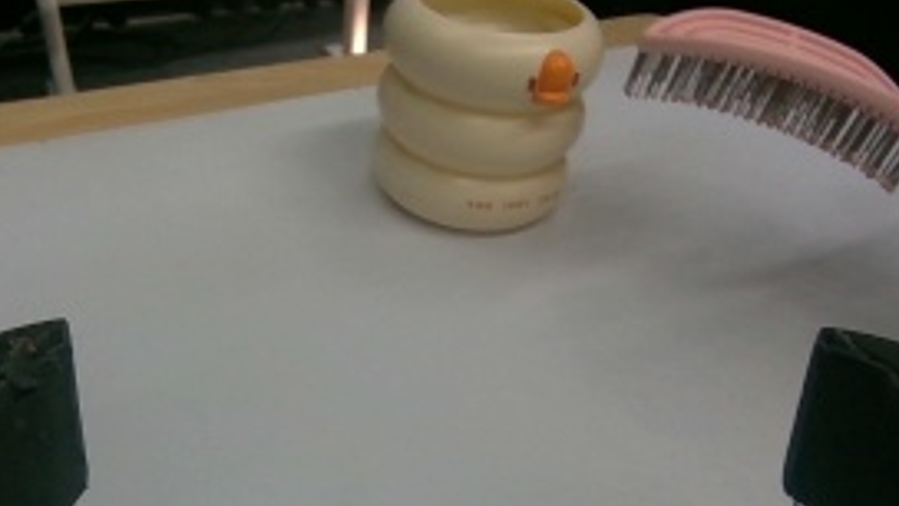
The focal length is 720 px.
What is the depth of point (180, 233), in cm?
34.4
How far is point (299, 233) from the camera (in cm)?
35.2
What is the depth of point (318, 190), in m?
0.382
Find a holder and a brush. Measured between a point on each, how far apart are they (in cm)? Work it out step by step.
Holder: pixel (484, 97), depth ≈ 31.1 cm
Brush: pixel (778, 87), depth ≈ 28.0 cm
Offset across the image ≈ 11.1 cm
Depth offset = 31.1 − 28.0 = 3.1 cm
Straight-line distance = √(offset across the image² + depth offset²) = √(11.1² + 3.1²) = 11.5 cm
